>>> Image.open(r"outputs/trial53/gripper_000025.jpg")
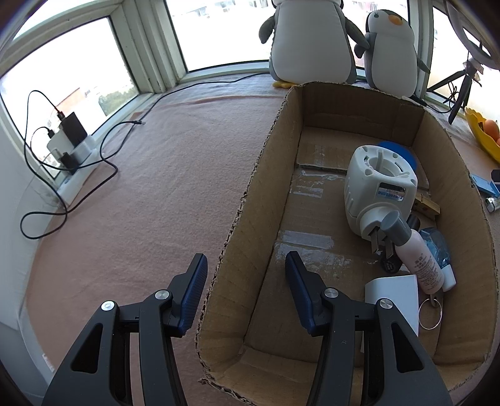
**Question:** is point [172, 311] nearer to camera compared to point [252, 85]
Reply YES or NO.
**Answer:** YES.

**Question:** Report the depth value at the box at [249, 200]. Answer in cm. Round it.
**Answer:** 10

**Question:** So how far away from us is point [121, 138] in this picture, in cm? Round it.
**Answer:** 33

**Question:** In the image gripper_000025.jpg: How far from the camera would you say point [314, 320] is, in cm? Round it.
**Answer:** 7

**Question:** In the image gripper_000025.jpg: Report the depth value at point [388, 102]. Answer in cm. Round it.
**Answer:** 15

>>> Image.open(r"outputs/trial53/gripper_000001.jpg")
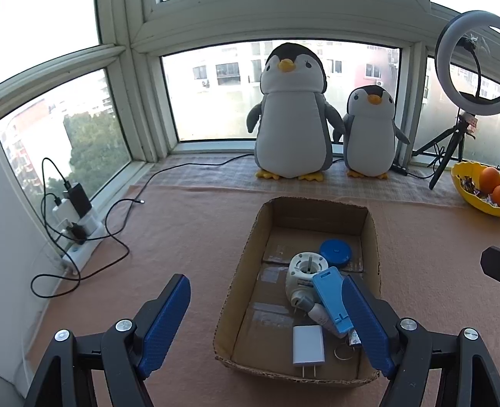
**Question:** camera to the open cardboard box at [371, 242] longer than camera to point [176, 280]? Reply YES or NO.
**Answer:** YES.

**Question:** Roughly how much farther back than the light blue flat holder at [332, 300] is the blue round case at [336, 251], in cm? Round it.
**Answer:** 9

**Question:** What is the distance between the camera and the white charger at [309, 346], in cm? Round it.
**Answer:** 22

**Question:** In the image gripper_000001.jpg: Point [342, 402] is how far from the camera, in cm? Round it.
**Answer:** 18

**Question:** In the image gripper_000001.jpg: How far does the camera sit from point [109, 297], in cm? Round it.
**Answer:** 33

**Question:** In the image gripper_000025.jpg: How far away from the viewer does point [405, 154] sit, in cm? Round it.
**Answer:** 15

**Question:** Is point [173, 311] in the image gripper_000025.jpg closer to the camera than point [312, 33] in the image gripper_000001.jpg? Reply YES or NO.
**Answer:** YES.

